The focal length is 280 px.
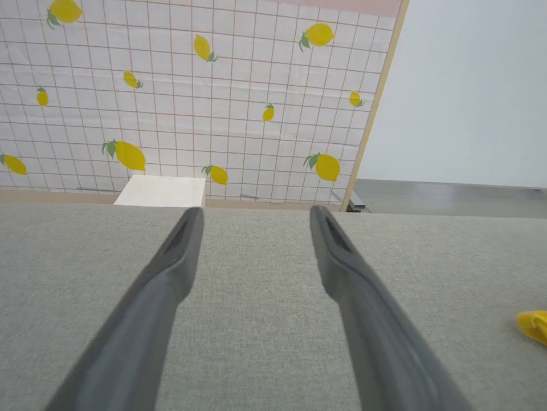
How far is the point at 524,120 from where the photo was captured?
43.15 inches

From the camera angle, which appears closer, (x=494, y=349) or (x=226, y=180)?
(x=494, y=349)

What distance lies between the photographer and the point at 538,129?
112.9cm

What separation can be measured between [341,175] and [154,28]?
2.165ft

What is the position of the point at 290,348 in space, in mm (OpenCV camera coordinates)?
(12, 101, 201)

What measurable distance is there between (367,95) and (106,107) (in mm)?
711

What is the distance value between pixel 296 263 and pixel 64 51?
2.466 ft

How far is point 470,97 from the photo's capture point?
3.318 feet

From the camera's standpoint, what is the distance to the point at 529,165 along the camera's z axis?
4.008ft

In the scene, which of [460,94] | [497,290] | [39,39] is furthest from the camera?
[460,94]

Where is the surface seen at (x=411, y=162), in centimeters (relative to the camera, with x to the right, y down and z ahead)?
(53.2, -17.0, 112.9)

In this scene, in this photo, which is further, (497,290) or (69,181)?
(69,181)

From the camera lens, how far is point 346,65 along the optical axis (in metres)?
0.728

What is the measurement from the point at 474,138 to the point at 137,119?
1.202 m

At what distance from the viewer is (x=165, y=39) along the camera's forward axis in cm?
62.6

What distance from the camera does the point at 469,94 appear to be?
1.006 m

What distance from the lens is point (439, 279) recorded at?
285 millimetres

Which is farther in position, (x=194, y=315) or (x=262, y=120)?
(x=262, y=120)

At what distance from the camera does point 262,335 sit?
206 mm

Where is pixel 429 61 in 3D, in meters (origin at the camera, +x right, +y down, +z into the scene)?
(0.505, -0.468, 0.922)

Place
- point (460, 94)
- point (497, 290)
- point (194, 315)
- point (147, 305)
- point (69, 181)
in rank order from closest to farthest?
point (147, 305) → point (194, 315) → point (497, 290) → point (69, 181) → point (460, 94)

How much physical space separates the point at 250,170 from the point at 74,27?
1.870 ft

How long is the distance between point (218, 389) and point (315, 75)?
0.735 m
